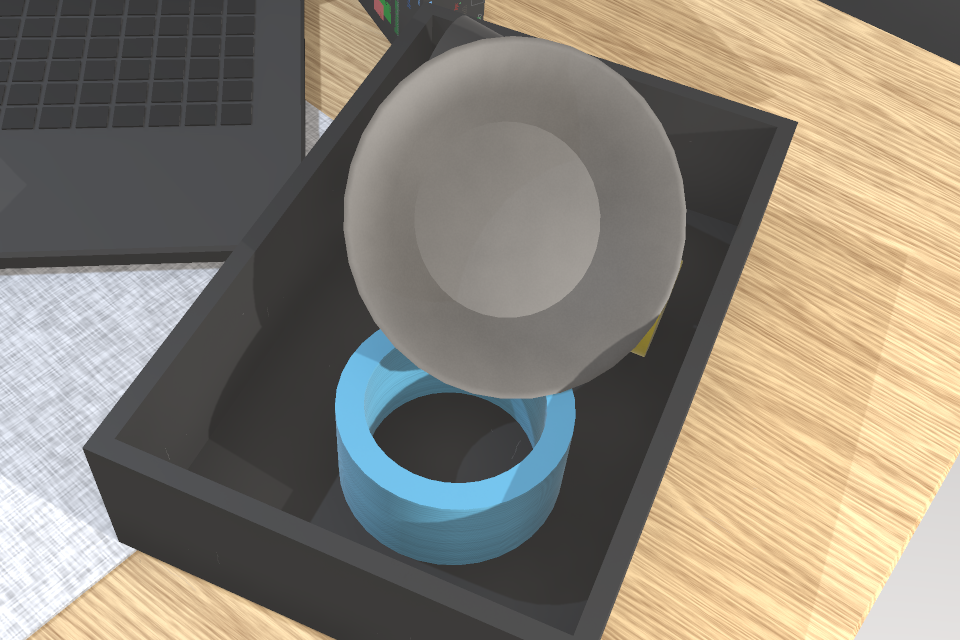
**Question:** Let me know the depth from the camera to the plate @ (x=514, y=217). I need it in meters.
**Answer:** 0.496m

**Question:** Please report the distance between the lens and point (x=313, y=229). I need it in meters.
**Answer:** 0.550m

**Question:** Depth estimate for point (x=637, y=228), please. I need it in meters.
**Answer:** 0.505m

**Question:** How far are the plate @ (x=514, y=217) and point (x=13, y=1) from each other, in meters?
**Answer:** 0.371m

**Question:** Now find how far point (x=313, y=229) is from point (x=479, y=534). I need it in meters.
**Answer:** 0.170m

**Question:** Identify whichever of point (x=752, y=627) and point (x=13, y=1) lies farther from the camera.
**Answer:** point (x=13, y=1)

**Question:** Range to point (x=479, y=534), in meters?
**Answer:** 0.472m

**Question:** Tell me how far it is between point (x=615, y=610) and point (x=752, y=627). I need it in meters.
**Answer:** 0.057m

